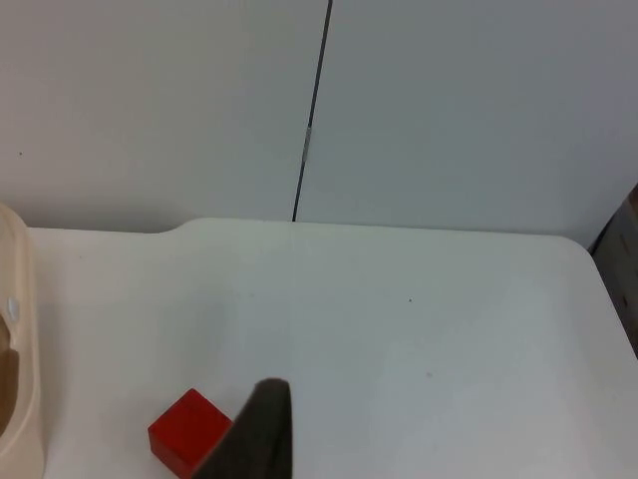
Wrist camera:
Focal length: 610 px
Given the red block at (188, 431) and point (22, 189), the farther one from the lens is point (22, 189).
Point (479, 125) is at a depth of 64.0cm.
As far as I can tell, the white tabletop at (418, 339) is 64.5cm from the camera.
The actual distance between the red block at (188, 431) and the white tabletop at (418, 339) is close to 26.5cm.
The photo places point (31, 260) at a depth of 47.7cm.
